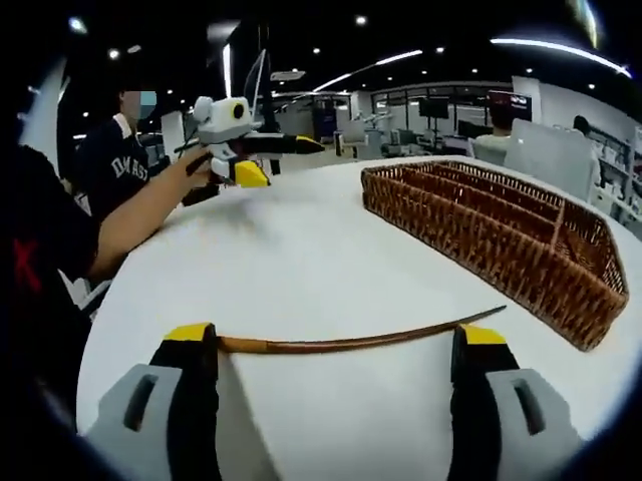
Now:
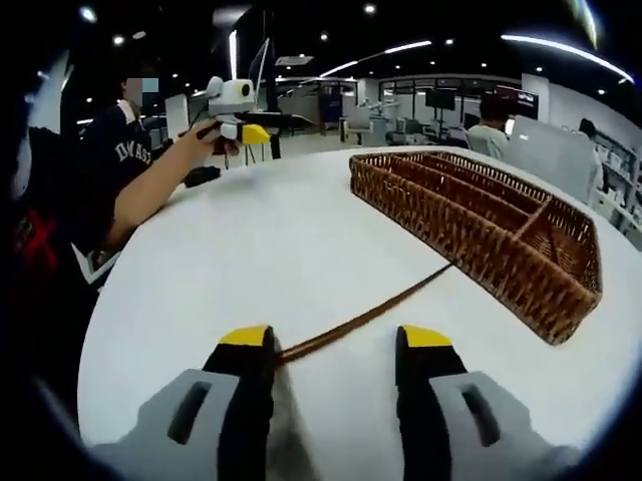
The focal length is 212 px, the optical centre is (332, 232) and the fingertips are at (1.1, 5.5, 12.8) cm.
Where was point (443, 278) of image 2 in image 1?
[479, 297]
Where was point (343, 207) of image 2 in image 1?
[357, 225]
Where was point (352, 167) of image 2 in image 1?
[364, 181]
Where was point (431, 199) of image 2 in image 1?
[462, 215]
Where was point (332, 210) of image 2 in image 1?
[345, 229]
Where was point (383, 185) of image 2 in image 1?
[403, 201]
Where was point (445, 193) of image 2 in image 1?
[469, 206]
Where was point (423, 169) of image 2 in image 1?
[440, 181]
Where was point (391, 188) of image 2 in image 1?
[413, 204]
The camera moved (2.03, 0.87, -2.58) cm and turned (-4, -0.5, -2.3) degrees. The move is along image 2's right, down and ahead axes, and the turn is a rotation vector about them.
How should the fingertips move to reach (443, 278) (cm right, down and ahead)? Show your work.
Match in image 1: (479, 297)
Lens distortion: too large to triangulate
Depth ~ 15.9 cm
Right of the camera ~ 9.4 cm
Down from the camera ~ 3.9 cm
From the fingertips = (right, down, depth) - fingertips = (9.4, 3.9, 15.9) - (1.1, 5.5, 12.8) = (8.3, -1.6, 3.1) cm
If I closed now, would that point be between the fingertips? no
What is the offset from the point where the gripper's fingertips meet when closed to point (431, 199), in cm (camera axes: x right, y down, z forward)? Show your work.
Match in image 1: (462, 215)
Lens distortion: too large to triangulate
Depth ~ 17.8 cm
Right of the camera ~ 9.1 cm
Down from the camera ~ -3.0 cm
From the fingertips = (right, down, depth) - fingertips = (9.1, -3.0, 17.8) - (1.1, 5.5, 12.8) = (8.0, -8.5, 5.0) cm
If I closed now, would that point be between the fingertips? no
